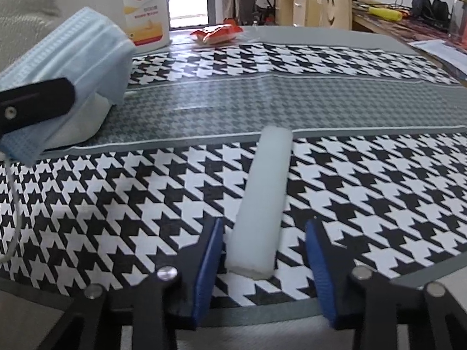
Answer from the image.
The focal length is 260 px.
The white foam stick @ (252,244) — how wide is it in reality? 2.2 cm, roughly.
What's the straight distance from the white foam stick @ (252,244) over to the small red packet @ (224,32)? It's about 34.2 cm.
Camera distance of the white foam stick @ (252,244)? Around 11.5 cm.
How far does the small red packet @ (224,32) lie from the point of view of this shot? Close to 35.9 cm.
